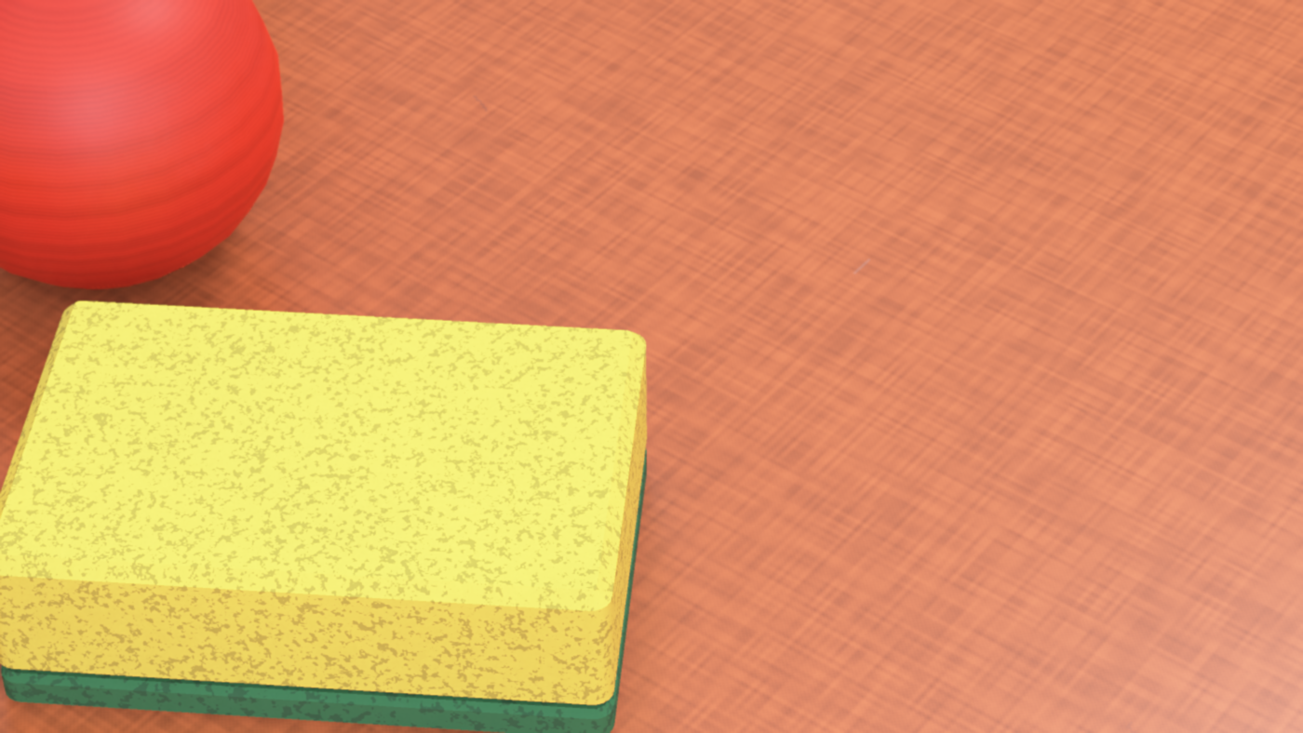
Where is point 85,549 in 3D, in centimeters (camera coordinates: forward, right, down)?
(41.6, -7.7, 2.5)

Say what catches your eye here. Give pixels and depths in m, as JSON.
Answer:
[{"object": "sponge", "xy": [326, 519], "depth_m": 0.420}]

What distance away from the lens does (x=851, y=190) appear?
51.8cm

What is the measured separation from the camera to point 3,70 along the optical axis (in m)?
0.46

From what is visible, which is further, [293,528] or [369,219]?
[369,219]

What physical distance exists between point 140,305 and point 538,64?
11.6 cm

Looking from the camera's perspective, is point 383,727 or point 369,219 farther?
point 369,219

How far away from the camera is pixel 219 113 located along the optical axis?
47.2cm

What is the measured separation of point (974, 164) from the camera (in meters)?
0.52

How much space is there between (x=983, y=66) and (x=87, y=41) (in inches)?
6.47

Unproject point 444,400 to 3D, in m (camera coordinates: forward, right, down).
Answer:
(0.438, -0.029, 0.005)

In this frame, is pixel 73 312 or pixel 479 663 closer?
pixel 479 663

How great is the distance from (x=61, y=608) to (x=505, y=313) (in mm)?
104

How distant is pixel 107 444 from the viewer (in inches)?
16.99

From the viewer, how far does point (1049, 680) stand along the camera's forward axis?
43.6 centimetres

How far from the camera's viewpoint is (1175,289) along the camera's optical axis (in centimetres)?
49.9

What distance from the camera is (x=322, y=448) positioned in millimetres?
431
